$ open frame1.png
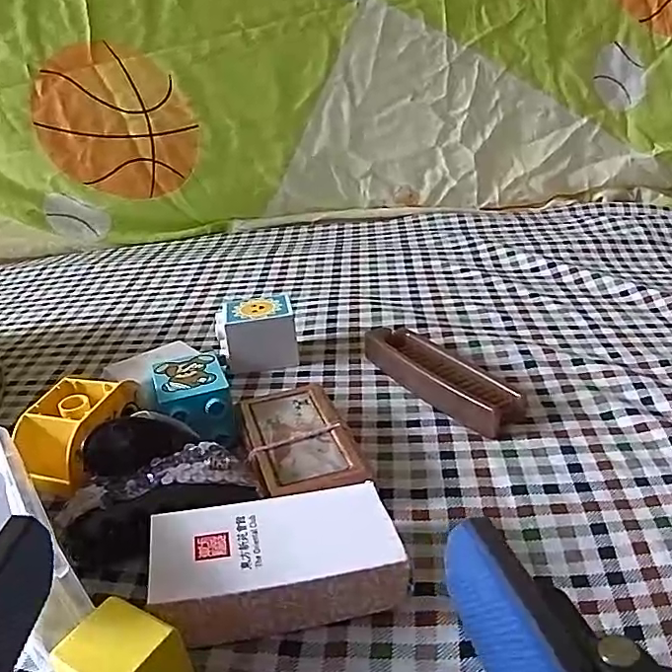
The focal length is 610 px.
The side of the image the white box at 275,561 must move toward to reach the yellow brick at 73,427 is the left.
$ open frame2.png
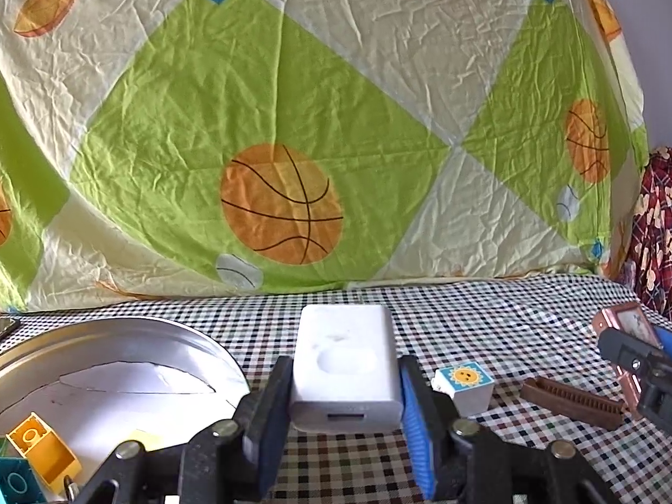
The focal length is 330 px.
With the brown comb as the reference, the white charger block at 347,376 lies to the left in the picture.
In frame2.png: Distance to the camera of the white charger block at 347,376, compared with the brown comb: closer.
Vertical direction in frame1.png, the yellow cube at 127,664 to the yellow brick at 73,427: up.
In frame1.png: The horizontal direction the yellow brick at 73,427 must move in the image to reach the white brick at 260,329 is right.
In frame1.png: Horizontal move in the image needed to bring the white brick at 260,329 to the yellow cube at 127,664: left.
